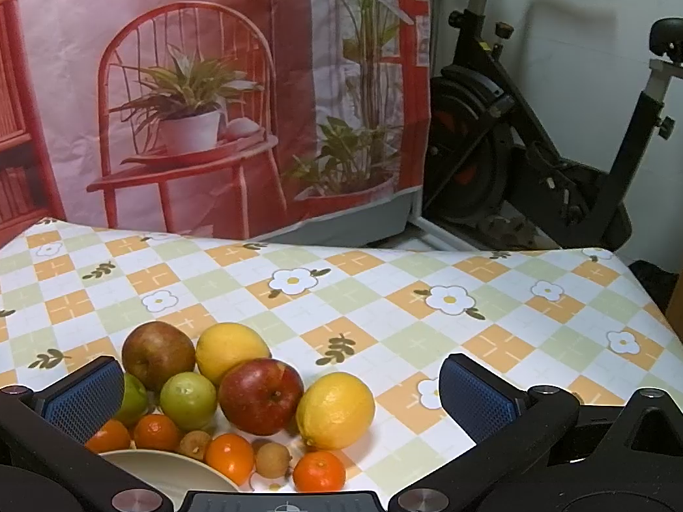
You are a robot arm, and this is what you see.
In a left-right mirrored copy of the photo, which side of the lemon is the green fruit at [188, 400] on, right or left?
Right
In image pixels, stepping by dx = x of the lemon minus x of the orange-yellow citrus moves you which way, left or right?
Right
